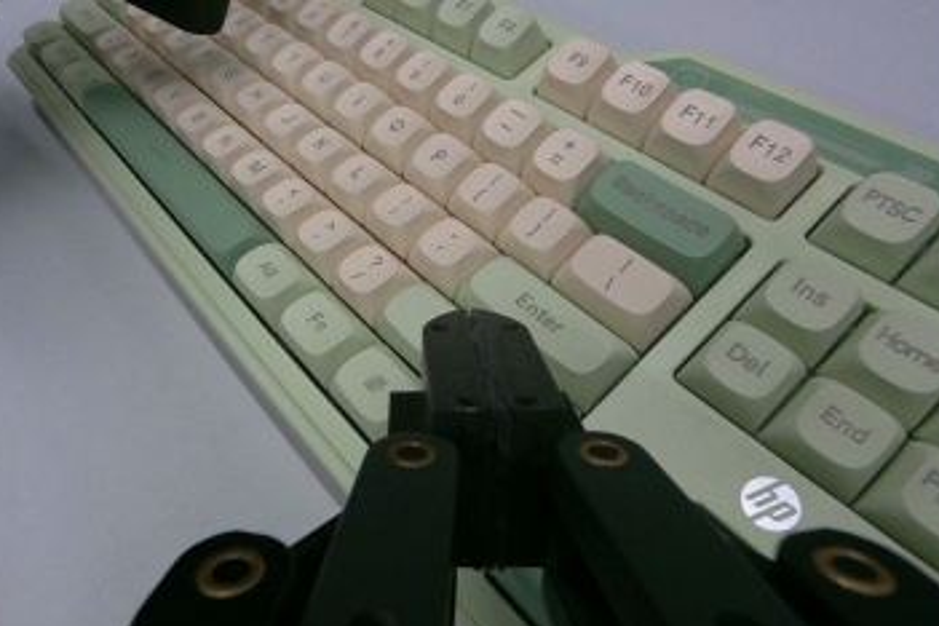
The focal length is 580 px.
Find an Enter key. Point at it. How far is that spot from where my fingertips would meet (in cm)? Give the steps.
Where the fingertips would meet: at (465, 354), depth ~ 11.2 cm
Enter key: at (547, 322), depth ~ 12.9 cm
Ahead = object depth - fingertip depth = 12.9 - 11.2 = 1.7 cm
Right of the fingertips ~ 2.0 cm
Down from the fingertips ~ -0.6 cm
Straight-line distance = sqrt(ahead**2 + right**2 + down**2) = sqrt(1.7**2 + 2.0**2 + (-0.6)**2) = 2.7 cm
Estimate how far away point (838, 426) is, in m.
0.105
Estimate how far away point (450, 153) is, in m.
0.160
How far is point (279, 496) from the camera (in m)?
0.151
